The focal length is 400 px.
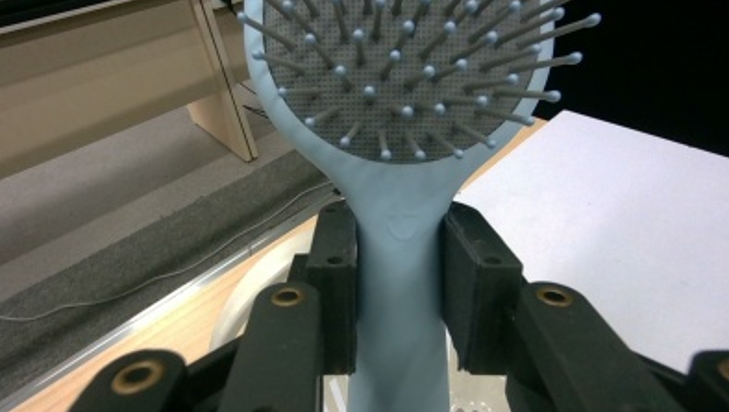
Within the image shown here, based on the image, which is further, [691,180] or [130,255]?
[130,255]

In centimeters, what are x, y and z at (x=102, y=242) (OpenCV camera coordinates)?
(-94.1, 13.3, 143.0)

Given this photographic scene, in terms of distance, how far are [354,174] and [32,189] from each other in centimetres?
218.0

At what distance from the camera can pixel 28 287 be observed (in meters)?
1.292

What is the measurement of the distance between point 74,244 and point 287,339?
67.63 inches

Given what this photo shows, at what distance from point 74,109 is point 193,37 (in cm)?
43.8

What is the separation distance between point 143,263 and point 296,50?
4.816ft

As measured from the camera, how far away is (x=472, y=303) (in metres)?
0.078

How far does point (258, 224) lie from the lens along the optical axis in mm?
1453

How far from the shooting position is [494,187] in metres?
0.389

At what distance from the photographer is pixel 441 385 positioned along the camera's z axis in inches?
3.94

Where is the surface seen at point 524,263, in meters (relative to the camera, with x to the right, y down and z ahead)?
(0.126, 0.045, 0.317)

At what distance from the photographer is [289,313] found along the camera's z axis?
0.219ft

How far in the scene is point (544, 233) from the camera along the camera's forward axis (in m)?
0.338

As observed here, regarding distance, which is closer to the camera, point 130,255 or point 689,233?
point 689,233

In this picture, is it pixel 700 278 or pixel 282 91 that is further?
pixel 700 278

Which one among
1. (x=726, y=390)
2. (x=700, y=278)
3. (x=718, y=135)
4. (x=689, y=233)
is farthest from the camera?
(x=718, y=135)

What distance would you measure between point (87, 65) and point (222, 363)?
1.466 metres

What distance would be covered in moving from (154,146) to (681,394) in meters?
2.170

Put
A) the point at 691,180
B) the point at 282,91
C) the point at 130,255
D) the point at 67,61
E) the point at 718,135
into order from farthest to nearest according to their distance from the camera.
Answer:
the point at 130,255 → the point at 67,61 → the point at 718,135 → the point at 691,180 → the point at 282,91

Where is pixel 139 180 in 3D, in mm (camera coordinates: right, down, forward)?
(-968, -111, 1718)

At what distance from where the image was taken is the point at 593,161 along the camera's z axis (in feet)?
1.319

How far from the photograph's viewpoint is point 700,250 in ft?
1.011
